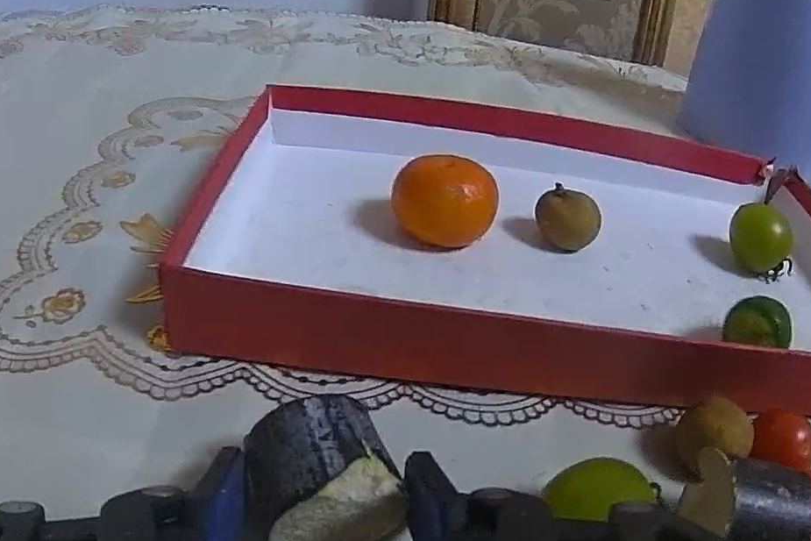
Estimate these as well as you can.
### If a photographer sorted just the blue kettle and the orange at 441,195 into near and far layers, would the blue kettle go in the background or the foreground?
the background

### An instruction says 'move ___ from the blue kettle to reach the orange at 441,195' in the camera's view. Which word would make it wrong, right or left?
right

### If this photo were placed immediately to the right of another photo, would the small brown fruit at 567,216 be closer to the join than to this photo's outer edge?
no

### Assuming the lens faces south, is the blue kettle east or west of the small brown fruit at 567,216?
west

